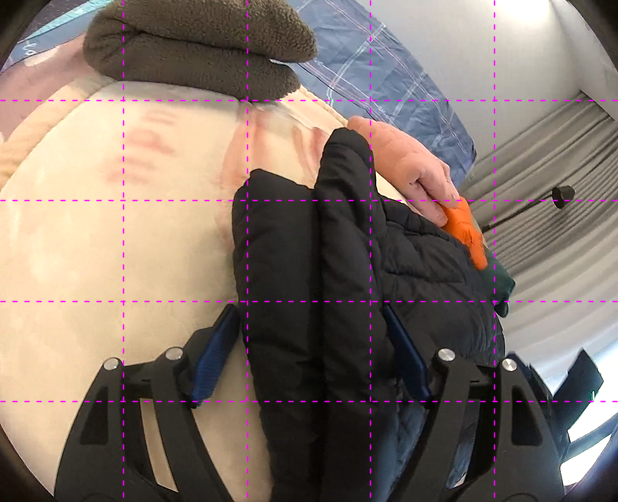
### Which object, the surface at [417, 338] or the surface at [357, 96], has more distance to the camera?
the surface at [357, 96]

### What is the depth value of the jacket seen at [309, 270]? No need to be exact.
approximately 10 centimeters

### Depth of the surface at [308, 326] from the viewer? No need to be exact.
approximately 9 centimeters

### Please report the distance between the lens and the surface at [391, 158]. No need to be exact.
approximately 41 centimeters

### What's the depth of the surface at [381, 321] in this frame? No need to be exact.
approximately 9 centimeters

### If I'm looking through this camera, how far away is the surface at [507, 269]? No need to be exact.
approximately 109 centimeters

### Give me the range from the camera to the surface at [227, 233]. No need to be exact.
approximately 12 centimeters

